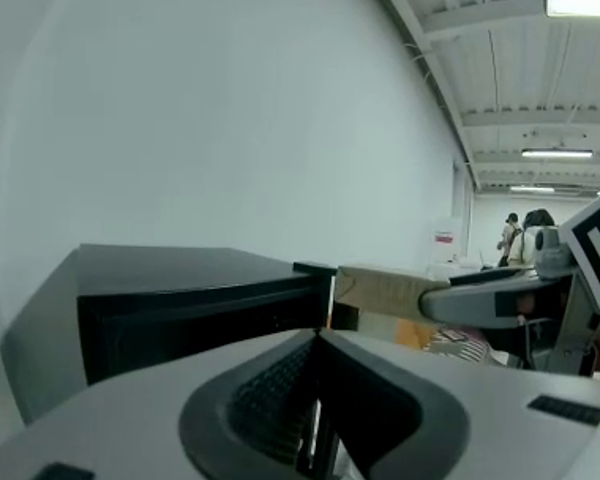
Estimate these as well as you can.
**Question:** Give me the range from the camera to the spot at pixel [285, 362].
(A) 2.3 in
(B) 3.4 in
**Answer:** B

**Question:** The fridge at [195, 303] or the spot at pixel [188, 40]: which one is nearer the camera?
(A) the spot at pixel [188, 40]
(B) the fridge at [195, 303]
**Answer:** B

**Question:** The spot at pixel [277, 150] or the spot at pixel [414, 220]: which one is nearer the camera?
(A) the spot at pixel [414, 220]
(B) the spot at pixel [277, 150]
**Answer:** B

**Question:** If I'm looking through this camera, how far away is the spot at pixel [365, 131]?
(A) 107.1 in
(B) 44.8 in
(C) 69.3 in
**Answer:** B

